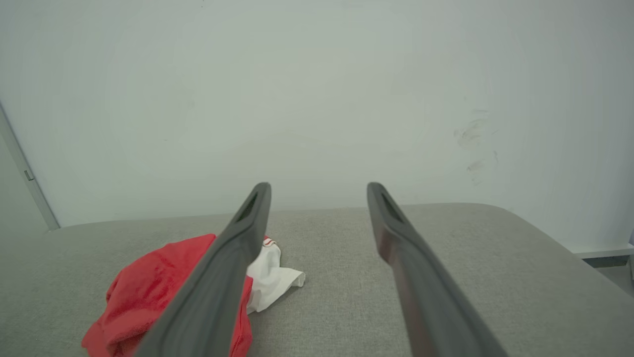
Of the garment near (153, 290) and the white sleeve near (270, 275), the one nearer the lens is the garment.
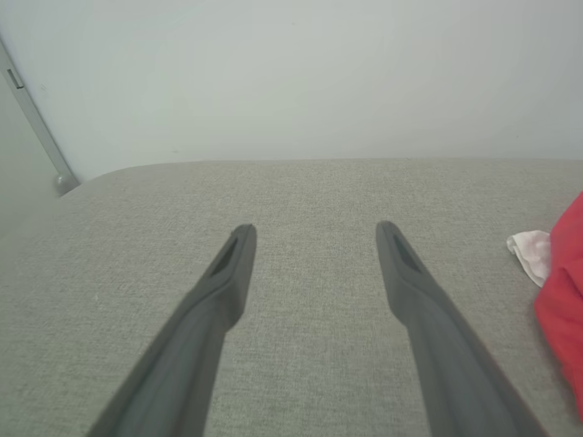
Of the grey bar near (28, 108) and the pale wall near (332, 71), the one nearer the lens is the pale wall.
